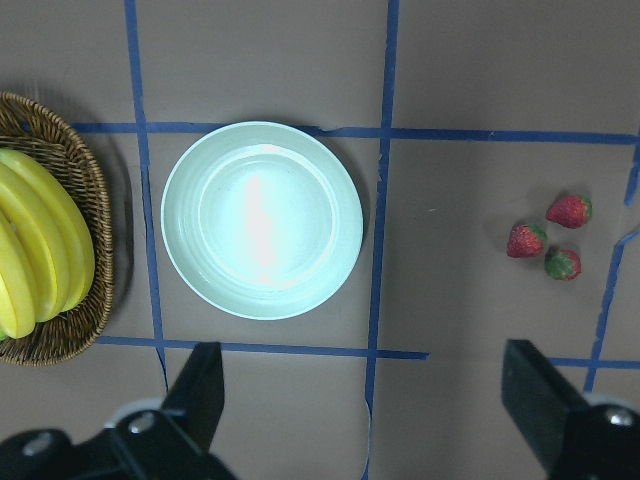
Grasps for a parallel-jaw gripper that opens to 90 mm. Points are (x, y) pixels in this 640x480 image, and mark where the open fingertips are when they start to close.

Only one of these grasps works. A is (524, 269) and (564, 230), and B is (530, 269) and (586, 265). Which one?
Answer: B

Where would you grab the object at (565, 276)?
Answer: [[539, 281], [578, 241]]

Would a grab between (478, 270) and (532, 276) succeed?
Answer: No

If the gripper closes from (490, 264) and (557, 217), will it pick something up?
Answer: No

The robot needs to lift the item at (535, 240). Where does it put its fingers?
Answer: [[518, 207], [528, 268]]

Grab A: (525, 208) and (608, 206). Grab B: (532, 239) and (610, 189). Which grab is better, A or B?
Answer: A

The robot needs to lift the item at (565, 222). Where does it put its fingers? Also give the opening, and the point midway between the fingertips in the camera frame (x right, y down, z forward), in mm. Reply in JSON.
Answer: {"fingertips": [[564, 241], [572, 175]], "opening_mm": 65, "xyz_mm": [231, -28, 449]}

